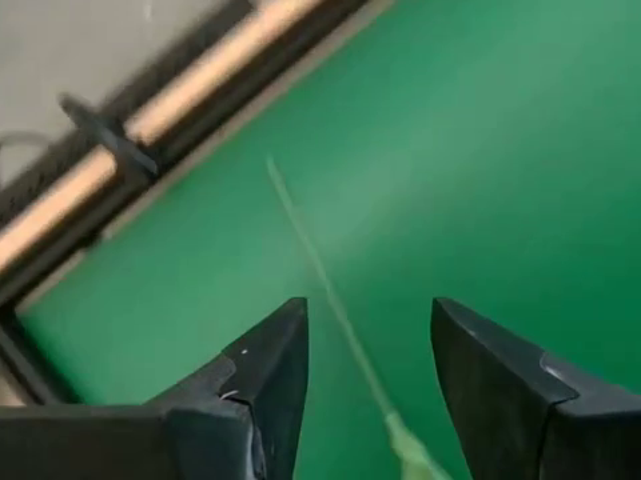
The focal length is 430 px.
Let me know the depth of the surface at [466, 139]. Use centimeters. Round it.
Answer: 29 centimeters.
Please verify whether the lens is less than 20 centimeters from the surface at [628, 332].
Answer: No.
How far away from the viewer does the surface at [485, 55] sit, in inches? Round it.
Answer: 12 inches.
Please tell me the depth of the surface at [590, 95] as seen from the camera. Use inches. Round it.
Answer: 11 inches.
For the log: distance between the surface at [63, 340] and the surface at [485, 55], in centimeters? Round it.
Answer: 36 centimeters.
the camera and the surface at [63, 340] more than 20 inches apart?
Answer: No.
